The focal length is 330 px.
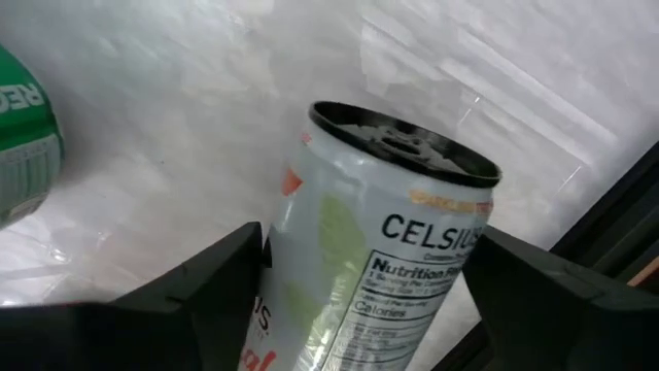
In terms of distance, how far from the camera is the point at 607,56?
0.11m

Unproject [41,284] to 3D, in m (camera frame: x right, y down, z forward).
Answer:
(-0.116, 0.040, 0.135)

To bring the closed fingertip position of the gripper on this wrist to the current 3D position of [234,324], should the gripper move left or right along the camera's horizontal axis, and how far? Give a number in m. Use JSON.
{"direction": "left", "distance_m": 0.032}

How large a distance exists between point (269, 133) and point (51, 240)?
0.10 metres

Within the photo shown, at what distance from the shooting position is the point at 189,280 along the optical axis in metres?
0.07

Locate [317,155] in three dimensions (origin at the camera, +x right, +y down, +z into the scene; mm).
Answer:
(-2, -7, 75)

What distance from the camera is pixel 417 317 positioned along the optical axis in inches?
3.21

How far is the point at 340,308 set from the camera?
78mm

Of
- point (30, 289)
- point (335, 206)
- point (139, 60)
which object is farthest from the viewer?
point (30, 289)

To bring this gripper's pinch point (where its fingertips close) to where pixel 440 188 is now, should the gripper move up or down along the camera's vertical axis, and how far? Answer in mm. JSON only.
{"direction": "up", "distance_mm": 18}

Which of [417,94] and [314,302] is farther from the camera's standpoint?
[417,94]

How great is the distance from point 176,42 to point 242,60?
0.02 m

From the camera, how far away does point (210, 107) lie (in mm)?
113

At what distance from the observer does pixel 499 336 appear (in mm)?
86

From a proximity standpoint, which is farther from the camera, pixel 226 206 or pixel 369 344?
pixel 226 206

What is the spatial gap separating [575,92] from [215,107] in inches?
4.97

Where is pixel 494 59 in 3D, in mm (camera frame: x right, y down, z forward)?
(56, -43, 113)

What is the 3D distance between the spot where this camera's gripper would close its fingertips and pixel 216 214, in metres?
0.06

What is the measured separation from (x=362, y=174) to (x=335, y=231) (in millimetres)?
15

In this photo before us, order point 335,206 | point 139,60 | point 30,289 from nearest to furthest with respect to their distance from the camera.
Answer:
1. point 335,206
2. point 139,60
3. point 30,289

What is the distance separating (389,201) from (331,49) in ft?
0.21

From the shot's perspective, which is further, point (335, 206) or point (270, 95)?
point (270, 95)

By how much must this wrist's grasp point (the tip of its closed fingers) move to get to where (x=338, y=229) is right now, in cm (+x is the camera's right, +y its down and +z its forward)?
(-0.8, -0.9, -3.5)

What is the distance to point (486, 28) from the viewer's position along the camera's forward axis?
10.9cm

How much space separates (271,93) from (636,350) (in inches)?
4.23

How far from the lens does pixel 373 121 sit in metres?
0.10

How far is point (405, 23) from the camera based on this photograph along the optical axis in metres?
0.11
